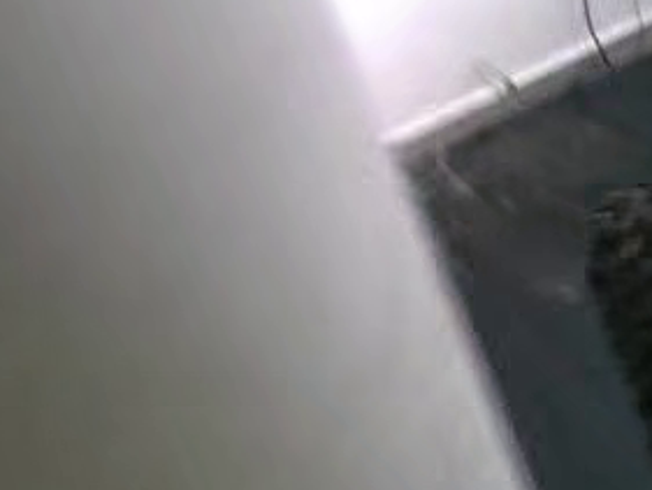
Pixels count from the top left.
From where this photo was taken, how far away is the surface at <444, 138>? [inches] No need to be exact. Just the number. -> 16
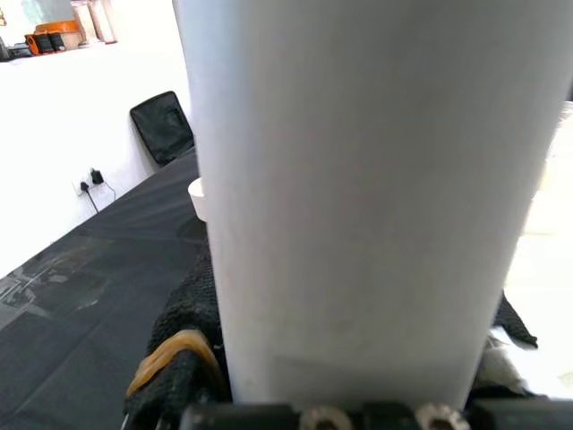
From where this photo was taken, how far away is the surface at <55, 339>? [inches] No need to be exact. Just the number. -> 11
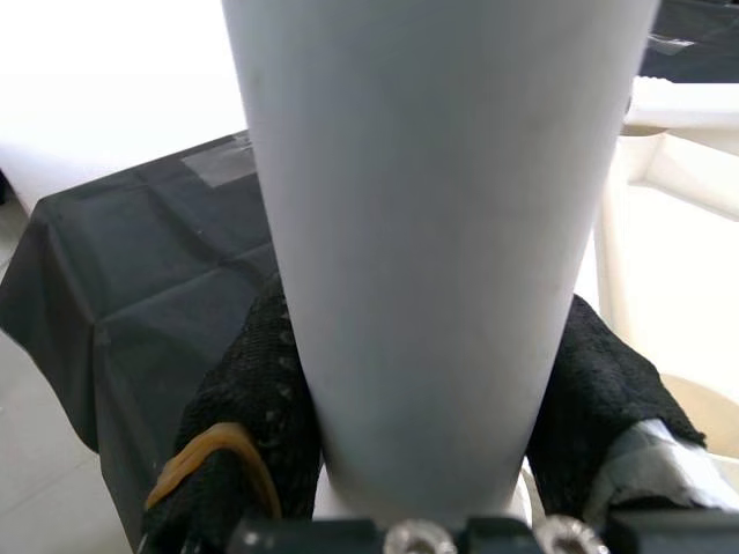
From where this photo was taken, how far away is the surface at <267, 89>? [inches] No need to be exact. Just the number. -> 2
